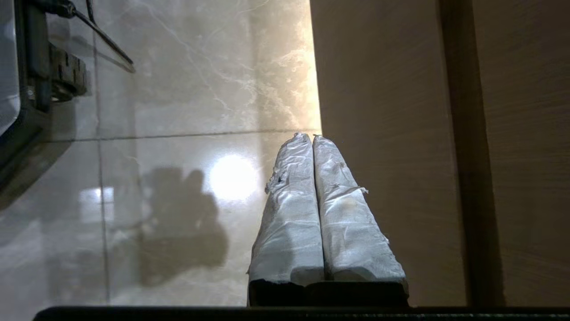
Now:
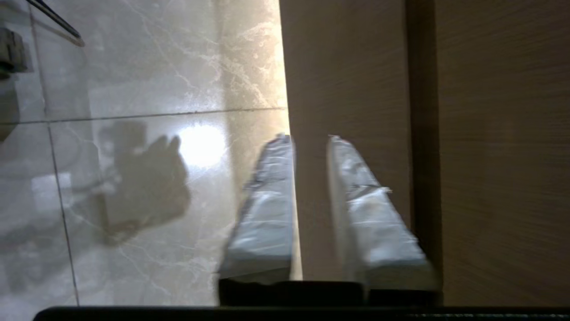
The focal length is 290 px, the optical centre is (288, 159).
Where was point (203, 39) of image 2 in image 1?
[240, 65]
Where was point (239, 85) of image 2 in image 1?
[272, 108]
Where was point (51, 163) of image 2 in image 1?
[98, 178]
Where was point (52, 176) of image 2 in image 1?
[97, 190]
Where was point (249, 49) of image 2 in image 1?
[282, 74]
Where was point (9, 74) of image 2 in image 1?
[71, 96]
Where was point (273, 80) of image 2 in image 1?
[305, 103]
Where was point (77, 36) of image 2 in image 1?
[131, 63]
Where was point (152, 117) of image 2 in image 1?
[191, 137]
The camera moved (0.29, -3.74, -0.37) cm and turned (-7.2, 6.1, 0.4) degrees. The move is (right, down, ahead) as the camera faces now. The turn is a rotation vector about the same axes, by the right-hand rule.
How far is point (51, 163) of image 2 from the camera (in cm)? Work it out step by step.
In image 1: (98, 178)
Lens distortion: small
With the camera's turn undone = (98, 178) rotated by (7.2, -6.1, -0.4) degrees = (51, 143)
Shift in y = 143 - 163 = -20 px
Pixels from centre = 143 - 159 = -16 px
Depth = (focal length · move down - pixels from centre · move ahead) / shift = (290 · (-3.74) - (-16) · (-0.37)) / (-20) = (-1084.6 - 5.92) / (-20) = -1090.52 / (-20) = 54.5 cm
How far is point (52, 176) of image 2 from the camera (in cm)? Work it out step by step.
In image 1: (97, 190)
Lens distortion: small
With the camera's turn undone = (97, 190) rotated by (7.2, -6.1, -0.4) degrees = (51, 156)
Shift in y = 156 - 176 = -20 px
Pixels from centre = 156 - 159 = -3 px
Depth = (focal length · move down - pixels from centre · move ahead) / shift = (290 · (-3.74) - (-3) · (-0.37)) / (-20) = (-1084.6 - 1.11) / (-20) = -1085.71 / (-20) = 54.3 cm
